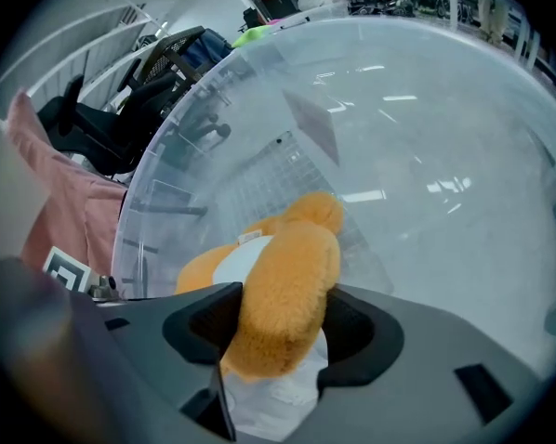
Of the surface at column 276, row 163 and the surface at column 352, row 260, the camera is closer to the surface at column 352, row 260.
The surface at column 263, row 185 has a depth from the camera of 40.9 centimetres.
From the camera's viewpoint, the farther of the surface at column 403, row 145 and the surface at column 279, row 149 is the surface at column 279, row 149.
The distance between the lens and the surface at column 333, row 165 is 31.7 centimetres.
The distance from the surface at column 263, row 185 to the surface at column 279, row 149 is 13.5 centimetres.
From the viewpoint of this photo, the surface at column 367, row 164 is 27.7 centimetres away.
